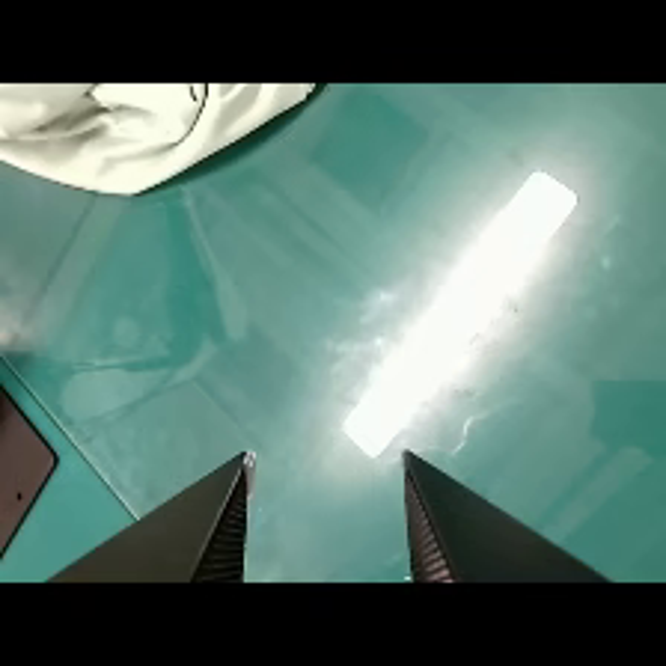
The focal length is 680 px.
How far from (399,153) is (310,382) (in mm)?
158

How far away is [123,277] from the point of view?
54.5cm

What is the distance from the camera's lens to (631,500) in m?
0.366

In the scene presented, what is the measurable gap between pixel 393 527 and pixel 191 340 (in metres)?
0.202

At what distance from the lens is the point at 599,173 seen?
0.366 m

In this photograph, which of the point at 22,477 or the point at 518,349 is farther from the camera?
the point at 22,477

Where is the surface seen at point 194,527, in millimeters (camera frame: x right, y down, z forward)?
(-17, 29, 123)

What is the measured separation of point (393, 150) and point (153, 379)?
9.84 inches

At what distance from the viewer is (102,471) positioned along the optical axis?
567 millimetres

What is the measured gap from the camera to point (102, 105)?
50.5 cm

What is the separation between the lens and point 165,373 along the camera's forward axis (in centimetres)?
52.8

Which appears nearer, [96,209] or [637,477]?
[637,477]

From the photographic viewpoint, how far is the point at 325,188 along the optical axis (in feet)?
1.475

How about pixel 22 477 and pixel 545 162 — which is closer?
pixel 545 162

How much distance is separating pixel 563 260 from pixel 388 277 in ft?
0.341

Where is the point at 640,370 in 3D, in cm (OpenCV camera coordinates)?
(18.5, 0.0, 36.0)

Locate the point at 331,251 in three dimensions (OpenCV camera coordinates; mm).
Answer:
(28, -78, 450)

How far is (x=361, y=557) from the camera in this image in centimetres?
44.9

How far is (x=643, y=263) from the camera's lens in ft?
1.172

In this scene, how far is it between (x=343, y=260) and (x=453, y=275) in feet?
0.244

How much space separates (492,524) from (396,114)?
355 millimetres
